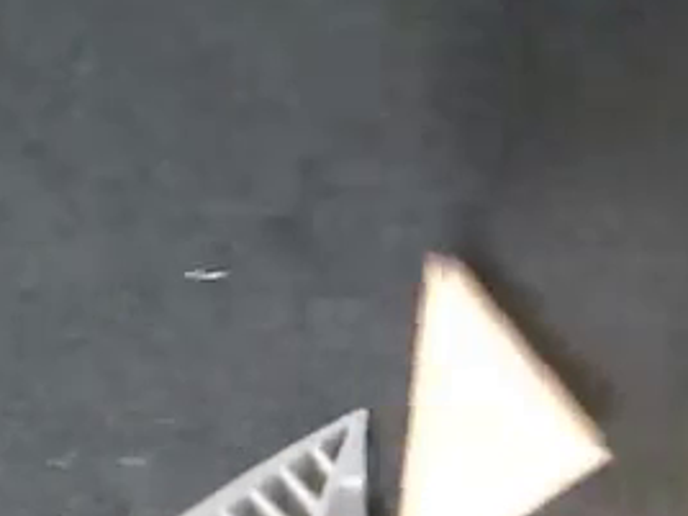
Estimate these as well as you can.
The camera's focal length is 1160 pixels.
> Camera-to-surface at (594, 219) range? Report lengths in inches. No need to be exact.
Roughly 6 inches from the viewpoint.
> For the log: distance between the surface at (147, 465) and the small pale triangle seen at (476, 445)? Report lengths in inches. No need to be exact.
2 inches
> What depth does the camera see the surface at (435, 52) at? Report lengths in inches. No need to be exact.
The depth is 6 inches.
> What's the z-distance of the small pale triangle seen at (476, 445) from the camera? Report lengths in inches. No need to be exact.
Its depth is about 6 inches.
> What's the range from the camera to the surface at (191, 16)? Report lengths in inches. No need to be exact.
About 6 inches.
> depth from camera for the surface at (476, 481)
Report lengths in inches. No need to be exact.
Depth: 6 inches.
